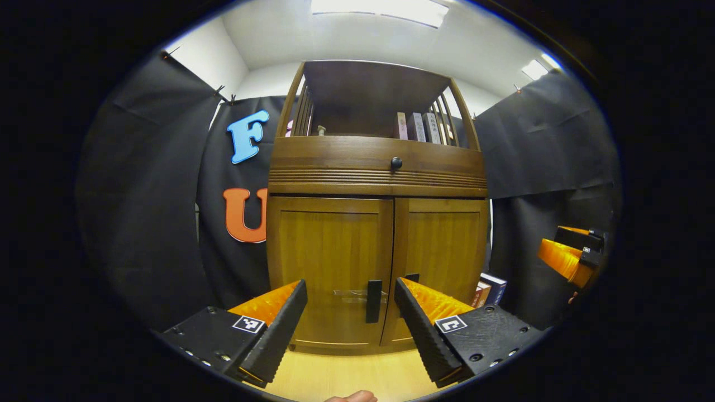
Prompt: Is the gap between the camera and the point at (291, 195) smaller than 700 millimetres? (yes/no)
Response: Yes

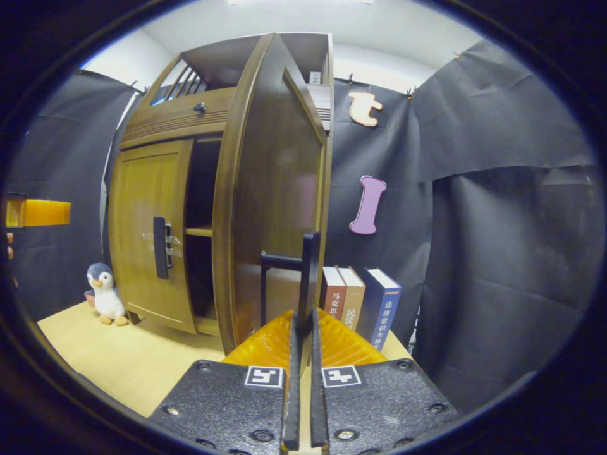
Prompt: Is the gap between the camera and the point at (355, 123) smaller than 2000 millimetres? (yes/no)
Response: Yes

